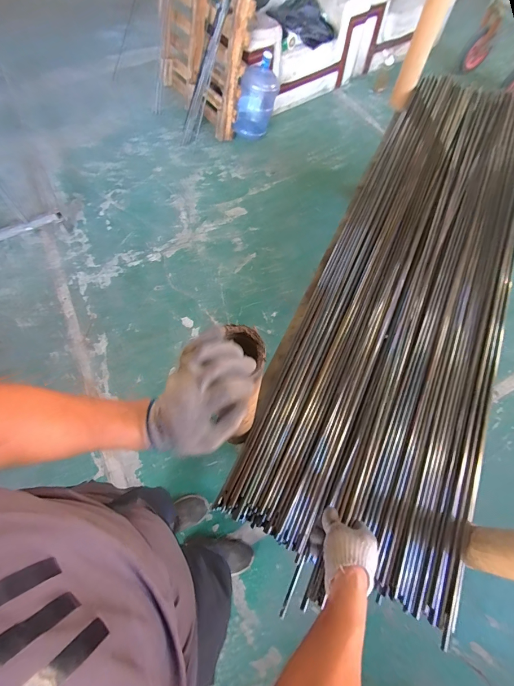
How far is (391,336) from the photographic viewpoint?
0.910 m

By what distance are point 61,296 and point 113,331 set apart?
0.362m

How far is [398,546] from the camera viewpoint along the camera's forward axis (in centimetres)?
71.6

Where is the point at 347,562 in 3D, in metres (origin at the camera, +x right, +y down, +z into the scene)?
(0.133, 0.326, 0.482)

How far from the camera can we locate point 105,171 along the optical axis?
203.3 centimetres

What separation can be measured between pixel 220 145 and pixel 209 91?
30.7cm

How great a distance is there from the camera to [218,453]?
1419 mm

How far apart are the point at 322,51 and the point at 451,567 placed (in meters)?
2.868

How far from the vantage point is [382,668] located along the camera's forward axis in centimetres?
119.9

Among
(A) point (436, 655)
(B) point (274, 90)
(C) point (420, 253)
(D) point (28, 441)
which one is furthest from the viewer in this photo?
(B) point (274, 90)

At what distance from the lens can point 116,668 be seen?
20.7 cm

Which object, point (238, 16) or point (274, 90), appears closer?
point (238, 16)

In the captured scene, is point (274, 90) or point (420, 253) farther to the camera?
point (274, 90)

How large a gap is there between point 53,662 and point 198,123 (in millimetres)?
2582

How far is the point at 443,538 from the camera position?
71.9cm

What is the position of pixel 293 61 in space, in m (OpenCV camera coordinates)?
(0.234, -1.875, 2.090)

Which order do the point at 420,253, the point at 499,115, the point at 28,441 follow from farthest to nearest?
1. the point at 499,115
2. the point at 420,253
3. the point at 28,441

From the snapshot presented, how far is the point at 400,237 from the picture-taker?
3.491 feet

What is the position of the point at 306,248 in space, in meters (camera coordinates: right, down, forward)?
(0.287, -0.568, 1.890)

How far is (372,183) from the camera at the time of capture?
3.945ft

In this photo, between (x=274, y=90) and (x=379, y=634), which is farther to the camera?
(x=274, y=90)

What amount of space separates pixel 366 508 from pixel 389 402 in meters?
0.273

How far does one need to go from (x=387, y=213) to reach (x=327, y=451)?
84.2 cm
